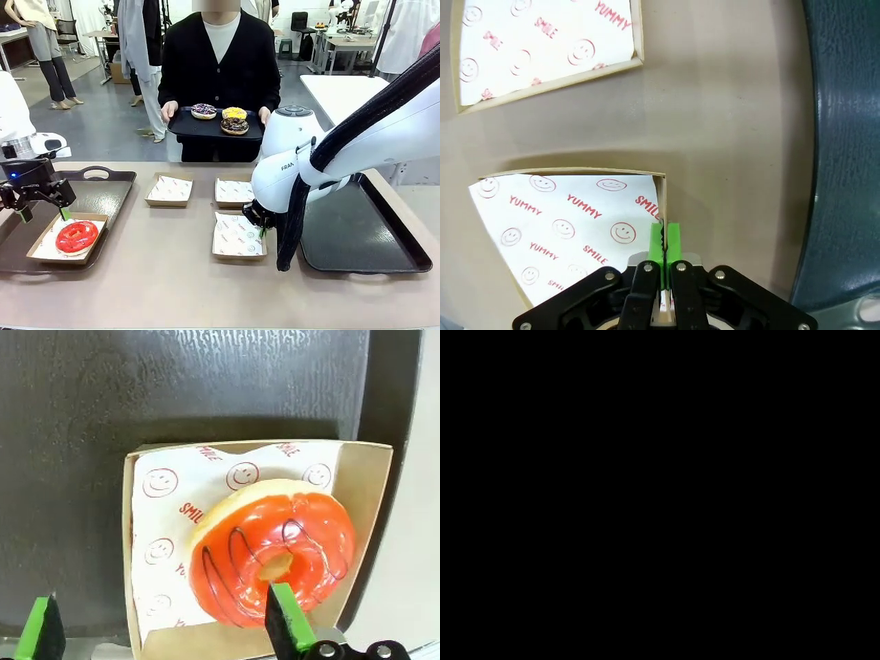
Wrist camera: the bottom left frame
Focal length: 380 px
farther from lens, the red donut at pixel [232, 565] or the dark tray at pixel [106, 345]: red donut
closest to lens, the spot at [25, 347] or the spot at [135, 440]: spot at [25, 347]
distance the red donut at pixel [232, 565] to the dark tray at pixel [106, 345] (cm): 12.3
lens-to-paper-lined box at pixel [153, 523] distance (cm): 18.5
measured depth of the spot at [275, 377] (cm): 18.6
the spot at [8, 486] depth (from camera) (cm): 18.0
